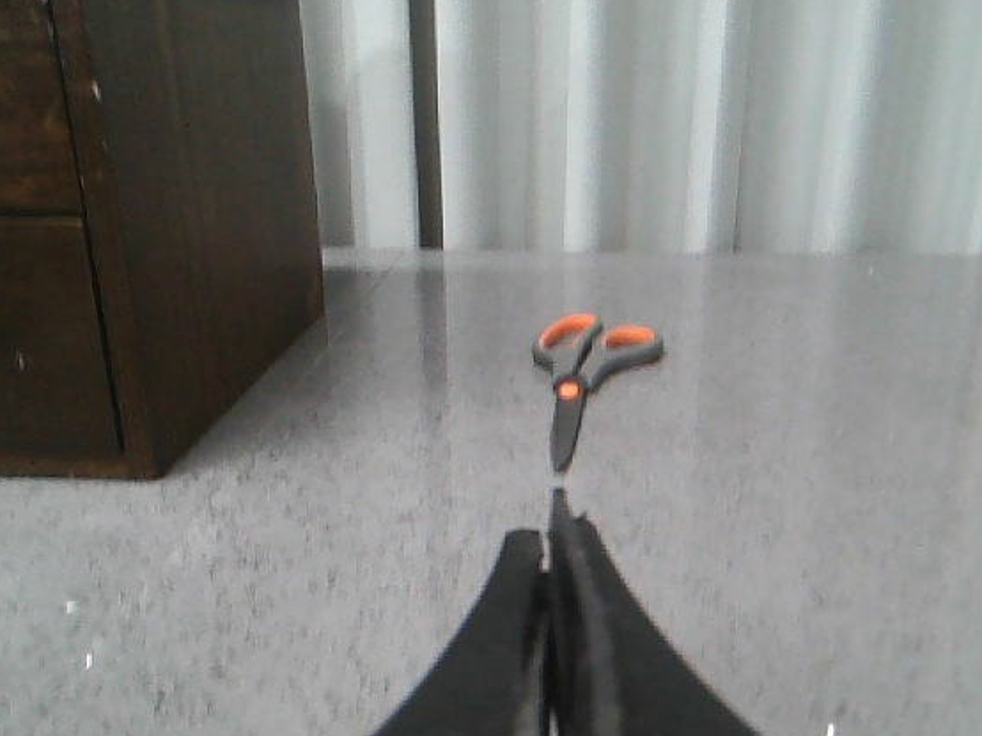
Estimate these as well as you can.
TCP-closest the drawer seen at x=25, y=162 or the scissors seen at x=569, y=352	the drawer
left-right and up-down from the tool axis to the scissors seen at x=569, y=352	1.2 cm to the right, 10.9 cm down
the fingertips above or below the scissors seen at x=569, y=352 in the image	below
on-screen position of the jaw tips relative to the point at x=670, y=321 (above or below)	below
